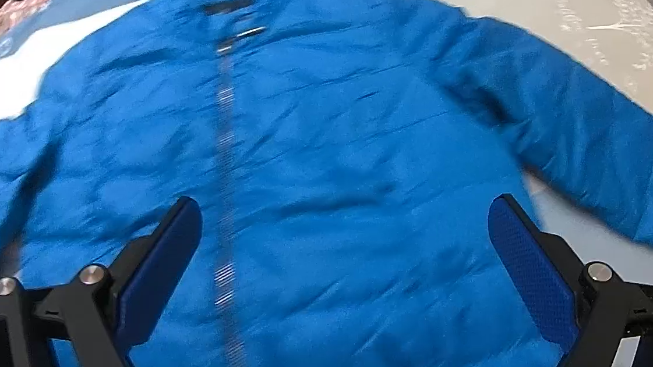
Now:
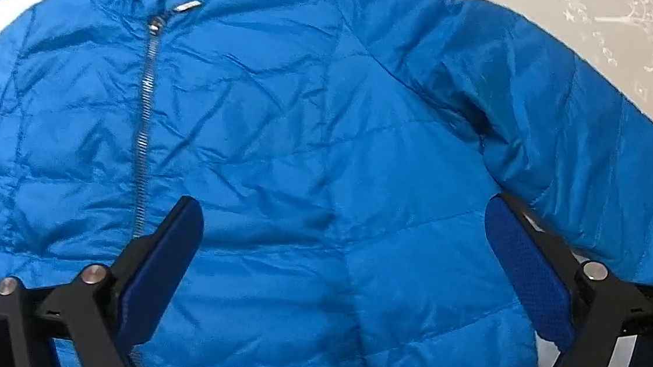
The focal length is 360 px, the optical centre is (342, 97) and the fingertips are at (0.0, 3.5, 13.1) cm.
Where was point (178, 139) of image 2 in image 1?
[256, 136]
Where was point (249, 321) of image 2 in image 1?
[332, 267]
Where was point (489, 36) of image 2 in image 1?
[499, 47]
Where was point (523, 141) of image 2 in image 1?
[532, 121]
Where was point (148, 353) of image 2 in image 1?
[241, 309]
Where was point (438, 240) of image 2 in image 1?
[475, 197]
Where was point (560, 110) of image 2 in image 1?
[560, 98]
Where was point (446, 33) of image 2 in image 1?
[467, 46]
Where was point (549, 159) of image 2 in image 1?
[553, 134]
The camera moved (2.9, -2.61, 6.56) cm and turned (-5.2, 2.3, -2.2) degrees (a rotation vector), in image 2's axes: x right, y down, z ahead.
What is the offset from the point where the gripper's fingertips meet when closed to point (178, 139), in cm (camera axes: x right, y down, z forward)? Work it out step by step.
Match in image 1: (256, 136)
Lens distortion: too large to triangulate
Estimated depth ≈ 22.0 cm
Right of the camera ≈ -10.9 cm
Down from the camera ≈ 2.8 cm
Offset = (right, down, depth) - fingertips = (-10.9, 2.8, 22.0) - (0.0, 3.5, 13.1) = (-10.9, -0.7, 8.9) cm
Would the fingertips close on that exact spot? no
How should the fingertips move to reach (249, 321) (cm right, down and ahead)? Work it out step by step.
Match in image 1: (332, 267)
Lens distortion: too large to triangulate
Estimated depth ≈ 15.6 cm
Right of the camera ≈ -4.8 cm
Down from the camera ≈ 11.7 cm
Offset = (right, down, depth) - fingertips = (-4.8, 11.7, 15.6) - (0.0, 3.5, 13.1) = (-4.8, 8.2, 2.5) cm
Would the fingertips close on that exact spot? no
